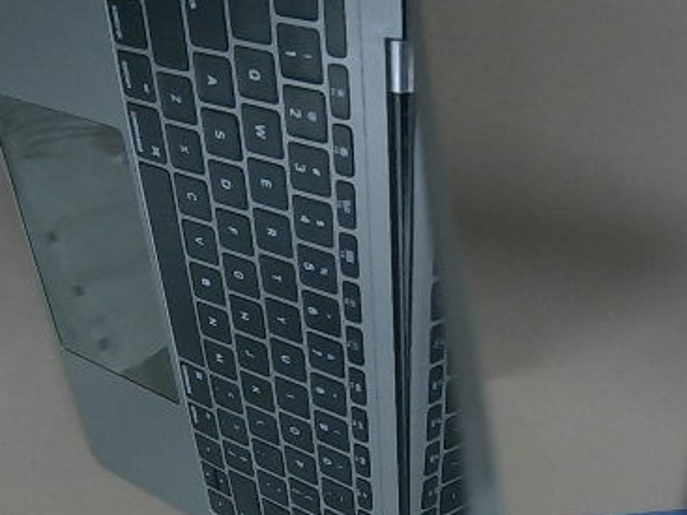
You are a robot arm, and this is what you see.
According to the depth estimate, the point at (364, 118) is 258 millimetres from the camera.
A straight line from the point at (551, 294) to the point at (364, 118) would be 213 millimetres long.
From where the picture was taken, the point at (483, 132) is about 402 millimetres away.
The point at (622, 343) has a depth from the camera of 446 millimetres.
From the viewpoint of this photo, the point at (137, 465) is 475 millimetres away.
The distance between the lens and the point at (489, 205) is 417 millimetres.
